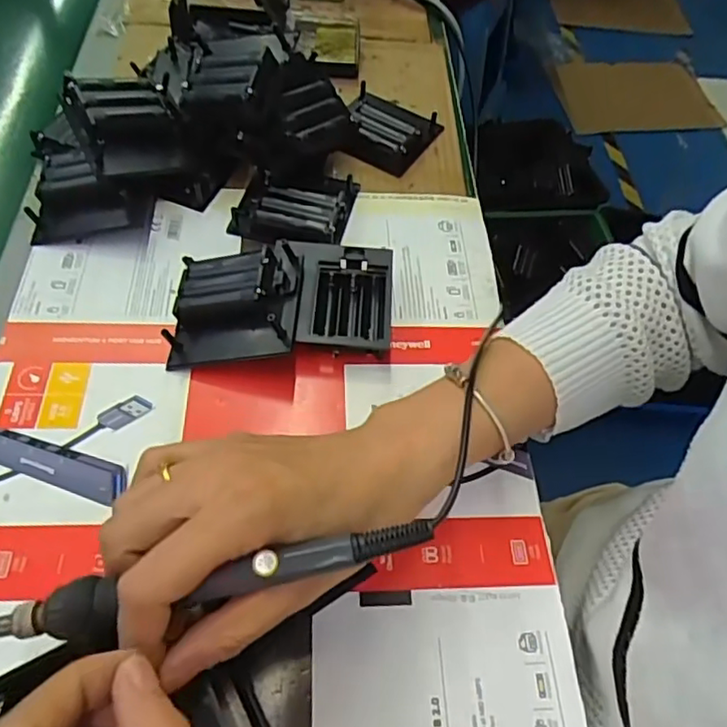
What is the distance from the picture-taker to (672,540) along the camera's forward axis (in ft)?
0.815

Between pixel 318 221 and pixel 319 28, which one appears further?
pixel 319 28

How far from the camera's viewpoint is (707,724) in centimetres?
20.3

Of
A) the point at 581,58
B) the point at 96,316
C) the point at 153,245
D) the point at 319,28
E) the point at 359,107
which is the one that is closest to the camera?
the point at 96,316

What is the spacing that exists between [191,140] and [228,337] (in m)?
0.159

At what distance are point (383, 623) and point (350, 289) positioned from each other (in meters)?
0.208

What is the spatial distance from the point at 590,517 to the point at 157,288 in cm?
33.3

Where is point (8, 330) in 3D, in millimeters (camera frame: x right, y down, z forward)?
(-219, -20, 375)

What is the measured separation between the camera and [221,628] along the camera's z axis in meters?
0.228

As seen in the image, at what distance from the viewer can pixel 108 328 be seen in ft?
1.260

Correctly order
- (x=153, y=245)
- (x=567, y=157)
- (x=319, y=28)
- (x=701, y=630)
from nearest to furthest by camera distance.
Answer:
(x=701, y=630), (x=153, y=245), (x=319, y=28), (x=567, y=157)

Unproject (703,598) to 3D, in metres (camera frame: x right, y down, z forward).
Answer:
(0.125, 0.087, 0.225)

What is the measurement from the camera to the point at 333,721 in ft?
0.914

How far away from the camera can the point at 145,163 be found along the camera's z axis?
1.389 feet

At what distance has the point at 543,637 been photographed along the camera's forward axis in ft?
0.990

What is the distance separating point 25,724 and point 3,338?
0.869 feet

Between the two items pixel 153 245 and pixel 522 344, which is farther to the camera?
pixel 153 245

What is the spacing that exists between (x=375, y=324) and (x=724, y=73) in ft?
7.269

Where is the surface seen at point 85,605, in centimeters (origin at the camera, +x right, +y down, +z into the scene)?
(-10.4, 9.1, 22.9)

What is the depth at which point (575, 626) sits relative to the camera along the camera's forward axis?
1.216ft

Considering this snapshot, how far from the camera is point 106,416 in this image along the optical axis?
0.351 m

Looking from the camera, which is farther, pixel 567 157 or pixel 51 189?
pixel 567 157

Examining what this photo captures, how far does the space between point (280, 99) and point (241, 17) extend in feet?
0.708
